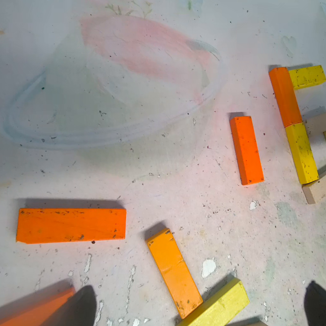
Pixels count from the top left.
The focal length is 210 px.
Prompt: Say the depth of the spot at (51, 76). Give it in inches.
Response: 9.7

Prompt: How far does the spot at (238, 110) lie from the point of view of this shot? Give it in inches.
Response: 11.8

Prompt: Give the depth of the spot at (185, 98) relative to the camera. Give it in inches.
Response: 11.0

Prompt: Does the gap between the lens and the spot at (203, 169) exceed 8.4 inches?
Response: Yep

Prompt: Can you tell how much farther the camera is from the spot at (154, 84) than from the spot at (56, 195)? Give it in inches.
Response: 1.6

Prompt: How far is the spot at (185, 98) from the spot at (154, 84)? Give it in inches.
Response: 1.7

